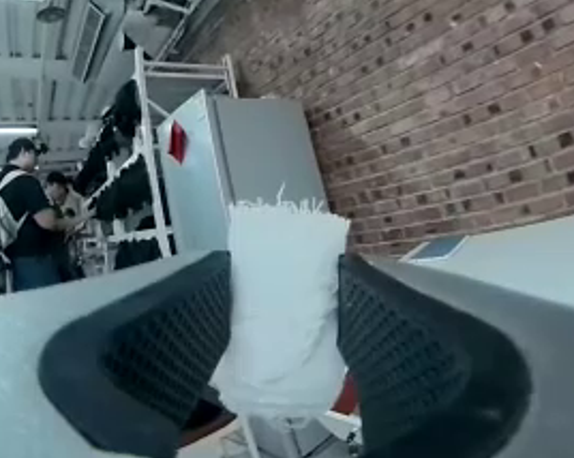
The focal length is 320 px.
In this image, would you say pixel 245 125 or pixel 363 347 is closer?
pixel 363 347

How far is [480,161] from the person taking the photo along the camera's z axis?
1.02 m

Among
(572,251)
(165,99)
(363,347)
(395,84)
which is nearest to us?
(363,347)

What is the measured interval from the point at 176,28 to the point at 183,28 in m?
0.05

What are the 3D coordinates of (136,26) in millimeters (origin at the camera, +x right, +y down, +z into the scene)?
(-1193, -1457, 1998)

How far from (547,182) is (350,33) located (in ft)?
3.24

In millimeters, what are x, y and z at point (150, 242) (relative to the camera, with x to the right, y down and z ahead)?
(-658, 93, 1586)

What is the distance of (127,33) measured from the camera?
6.652 feet

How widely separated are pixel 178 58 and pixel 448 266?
267.4cm

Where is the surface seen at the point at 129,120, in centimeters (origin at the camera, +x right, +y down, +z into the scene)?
(-87.6, -54.4, 161.7)

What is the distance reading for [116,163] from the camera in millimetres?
2151

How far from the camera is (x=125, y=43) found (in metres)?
2.01

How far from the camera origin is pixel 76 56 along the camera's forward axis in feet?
7.89

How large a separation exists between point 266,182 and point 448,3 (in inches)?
38.68

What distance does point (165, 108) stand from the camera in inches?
72.46

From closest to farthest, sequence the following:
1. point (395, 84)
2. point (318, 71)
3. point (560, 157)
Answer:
1. point (560, 157)
2. point (395, 84)
3. point (318, 71)

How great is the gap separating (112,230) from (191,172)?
5.482 feet

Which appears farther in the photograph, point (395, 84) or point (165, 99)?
point (165, 99)

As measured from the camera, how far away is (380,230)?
56.18 inches

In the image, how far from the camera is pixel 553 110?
31.18 inches

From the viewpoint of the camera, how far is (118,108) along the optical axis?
1507 mm

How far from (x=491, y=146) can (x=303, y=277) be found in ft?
3.71

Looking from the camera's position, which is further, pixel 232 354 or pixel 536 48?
pixel 536 48
